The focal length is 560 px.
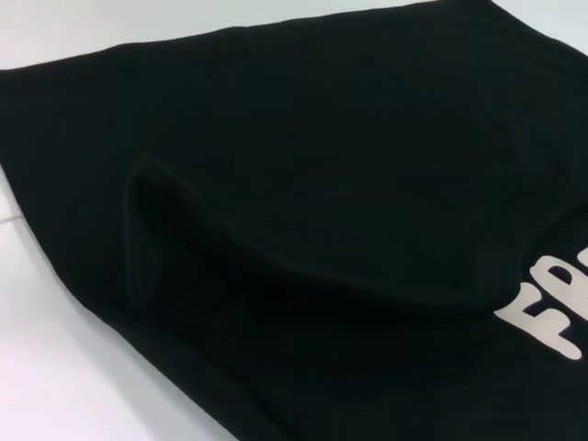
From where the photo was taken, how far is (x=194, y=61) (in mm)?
418

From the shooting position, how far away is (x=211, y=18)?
1.643 feet

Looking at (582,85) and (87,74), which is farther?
(582,85)

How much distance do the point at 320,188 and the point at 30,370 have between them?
182 millimetres

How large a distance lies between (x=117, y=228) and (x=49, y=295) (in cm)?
4.8

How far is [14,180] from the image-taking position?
12.17 inches

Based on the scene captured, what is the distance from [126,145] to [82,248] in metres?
0.084

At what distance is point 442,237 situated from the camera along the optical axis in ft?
1.028

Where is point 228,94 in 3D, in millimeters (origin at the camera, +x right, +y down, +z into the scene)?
(-42, -91, 396)

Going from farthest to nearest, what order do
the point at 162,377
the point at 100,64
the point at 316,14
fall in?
the point at 316,14 → the point at 100,64 → the point at 162,377

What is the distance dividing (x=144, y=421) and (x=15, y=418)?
48mm

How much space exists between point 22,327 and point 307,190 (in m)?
0.167

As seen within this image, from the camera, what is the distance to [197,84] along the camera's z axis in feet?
1.310

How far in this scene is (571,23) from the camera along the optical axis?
59.9 cm

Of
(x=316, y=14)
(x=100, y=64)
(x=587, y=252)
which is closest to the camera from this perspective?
(x=587, y=252)

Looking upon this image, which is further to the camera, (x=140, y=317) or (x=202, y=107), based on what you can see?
(x=202, y=107)

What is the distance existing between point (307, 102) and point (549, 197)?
0.564 ft

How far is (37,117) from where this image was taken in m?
0.347

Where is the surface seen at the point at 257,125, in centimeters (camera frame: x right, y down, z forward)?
(-2.0, -6.6, 37.5)

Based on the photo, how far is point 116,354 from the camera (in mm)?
241

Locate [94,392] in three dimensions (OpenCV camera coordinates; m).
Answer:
(-0.078, 0.068, 0.227)

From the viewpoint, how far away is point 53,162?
0.321m

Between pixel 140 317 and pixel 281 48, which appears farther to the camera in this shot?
pixel 281 48
